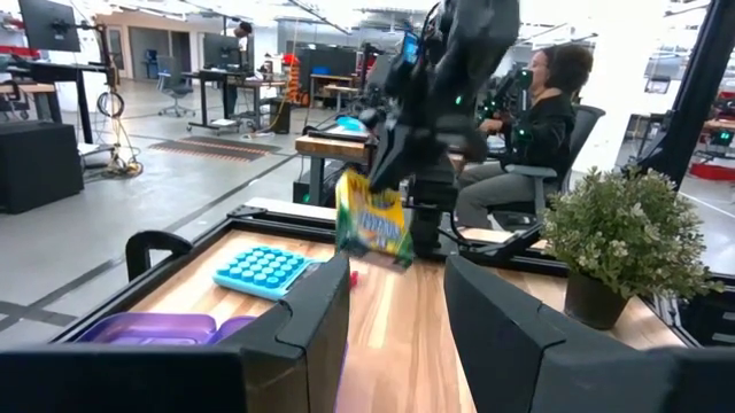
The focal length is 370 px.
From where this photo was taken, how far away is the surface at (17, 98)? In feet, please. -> It's 10 ft away.
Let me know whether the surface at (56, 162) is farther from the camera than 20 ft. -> Nope.
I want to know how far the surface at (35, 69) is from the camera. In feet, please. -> It's 11 ft away.
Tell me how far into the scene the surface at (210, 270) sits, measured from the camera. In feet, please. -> I'd say 2 ft.
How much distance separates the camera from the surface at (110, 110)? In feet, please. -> Roughly 13 ft.
